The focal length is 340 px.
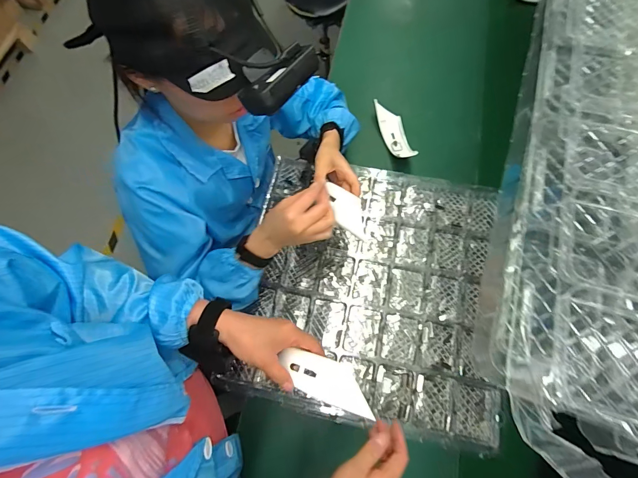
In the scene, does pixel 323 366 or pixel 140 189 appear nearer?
pixel 323 366

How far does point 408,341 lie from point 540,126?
0.476 metres

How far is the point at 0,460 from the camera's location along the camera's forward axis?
17.6cm

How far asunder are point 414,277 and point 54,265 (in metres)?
0.573

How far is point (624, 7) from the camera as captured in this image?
0.293 metres

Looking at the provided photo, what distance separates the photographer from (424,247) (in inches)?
27.51

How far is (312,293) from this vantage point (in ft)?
2.219

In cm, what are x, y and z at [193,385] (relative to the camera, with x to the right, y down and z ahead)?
(-17.2, 20.2, 46.6)

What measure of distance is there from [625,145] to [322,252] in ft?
1.673

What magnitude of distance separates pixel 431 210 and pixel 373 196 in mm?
127

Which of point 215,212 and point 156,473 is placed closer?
point 156,473

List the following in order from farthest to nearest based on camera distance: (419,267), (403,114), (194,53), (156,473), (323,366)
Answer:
1. (403,114)
2. (419,267)
3. (323,366)
4. (194,53)
5. (156,473)

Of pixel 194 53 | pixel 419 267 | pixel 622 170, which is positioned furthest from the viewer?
pixel 419 267

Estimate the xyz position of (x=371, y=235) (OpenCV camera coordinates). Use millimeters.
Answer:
(111, -7, 716)

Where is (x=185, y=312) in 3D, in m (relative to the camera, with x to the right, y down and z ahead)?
(-0.156, 0.085, 0.395)

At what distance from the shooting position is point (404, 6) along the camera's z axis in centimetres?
96.5

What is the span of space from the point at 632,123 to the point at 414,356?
48.8 centimetres

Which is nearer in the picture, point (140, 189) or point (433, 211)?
point (140, 189)

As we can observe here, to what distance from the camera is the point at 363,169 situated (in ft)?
2.464

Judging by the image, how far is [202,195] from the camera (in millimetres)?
561

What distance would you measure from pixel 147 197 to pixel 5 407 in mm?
357

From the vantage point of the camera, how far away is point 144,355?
0.298 meters

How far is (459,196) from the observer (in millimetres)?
728
